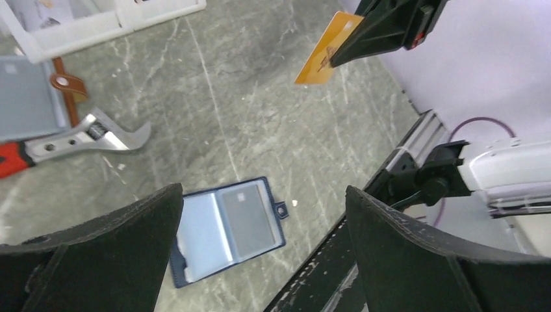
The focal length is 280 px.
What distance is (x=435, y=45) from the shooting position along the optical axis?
24.47 inches

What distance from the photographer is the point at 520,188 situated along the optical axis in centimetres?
66.1

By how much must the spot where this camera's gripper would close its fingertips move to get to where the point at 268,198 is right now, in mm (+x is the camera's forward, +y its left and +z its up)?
(251, 3, -41)

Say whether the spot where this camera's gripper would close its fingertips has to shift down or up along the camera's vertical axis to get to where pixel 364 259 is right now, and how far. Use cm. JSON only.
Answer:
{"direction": "down", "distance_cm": 2.5}

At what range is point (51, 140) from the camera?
0.299 meters

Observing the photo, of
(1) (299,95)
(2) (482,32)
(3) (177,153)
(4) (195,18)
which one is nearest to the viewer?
(3) (177,153)

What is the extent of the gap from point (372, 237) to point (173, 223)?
0.091 metres

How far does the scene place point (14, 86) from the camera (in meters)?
0.297

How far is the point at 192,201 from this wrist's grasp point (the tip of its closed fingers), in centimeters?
21.7

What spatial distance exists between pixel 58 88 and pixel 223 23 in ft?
0.889

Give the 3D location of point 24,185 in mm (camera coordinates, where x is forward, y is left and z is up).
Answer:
(286, 258, -29)

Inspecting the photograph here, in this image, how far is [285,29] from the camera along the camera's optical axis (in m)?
0.535

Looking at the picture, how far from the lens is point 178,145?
37.4cm

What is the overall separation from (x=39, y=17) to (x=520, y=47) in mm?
773

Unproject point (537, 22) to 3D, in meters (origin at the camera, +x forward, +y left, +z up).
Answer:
(0.498, -0.469, 0.242)

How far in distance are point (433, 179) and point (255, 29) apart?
39.2 cm

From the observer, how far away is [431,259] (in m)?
0.068

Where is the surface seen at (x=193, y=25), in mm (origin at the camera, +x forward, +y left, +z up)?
(439, 128, 209)

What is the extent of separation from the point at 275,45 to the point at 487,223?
65.9cm

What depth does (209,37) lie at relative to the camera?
448 millimetres

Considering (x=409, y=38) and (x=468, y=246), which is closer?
(x=468, y=246)

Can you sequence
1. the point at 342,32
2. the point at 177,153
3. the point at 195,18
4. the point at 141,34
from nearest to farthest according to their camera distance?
the point at 342,32 → the point at 177,153 → the point at 141,34 → the point at 195,18

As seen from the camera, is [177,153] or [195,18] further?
[195,18]

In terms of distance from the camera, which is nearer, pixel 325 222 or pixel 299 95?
pixel 325 222

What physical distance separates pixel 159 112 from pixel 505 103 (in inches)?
27.09

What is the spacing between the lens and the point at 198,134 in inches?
15.43

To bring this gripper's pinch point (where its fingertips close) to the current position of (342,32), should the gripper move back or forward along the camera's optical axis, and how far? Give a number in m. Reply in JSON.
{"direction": "forward", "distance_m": 0.129}
